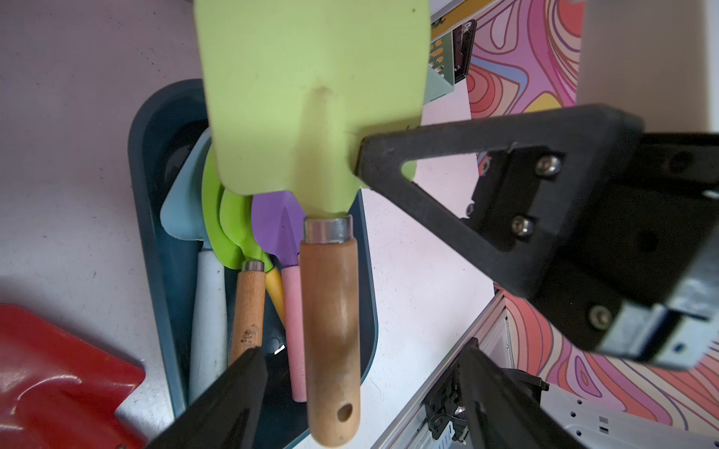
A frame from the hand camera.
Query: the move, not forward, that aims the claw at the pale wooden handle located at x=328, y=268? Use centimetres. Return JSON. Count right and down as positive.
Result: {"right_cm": -1.2, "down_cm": -3.2}
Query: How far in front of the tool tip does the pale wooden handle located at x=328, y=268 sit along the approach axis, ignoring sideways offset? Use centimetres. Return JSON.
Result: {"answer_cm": 1.2}
